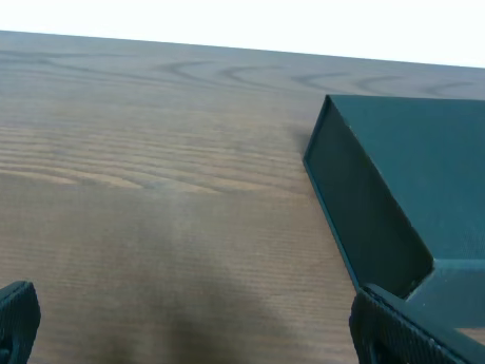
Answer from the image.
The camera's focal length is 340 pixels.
Left or right: where is the container at x=443, y=191 relative to the jaws?
=> right
Advance the TCP 9 cm along its approach direction: would it remain short of the container at x=443, y=191?
=> yes
